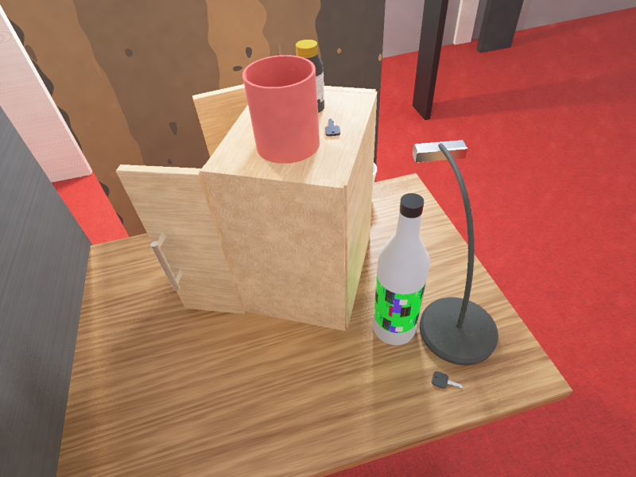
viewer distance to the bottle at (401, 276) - 23.3 in
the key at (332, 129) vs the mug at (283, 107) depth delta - 4.0 in
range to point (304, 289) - 27.2 in
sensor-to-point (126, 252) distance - 36.1 in
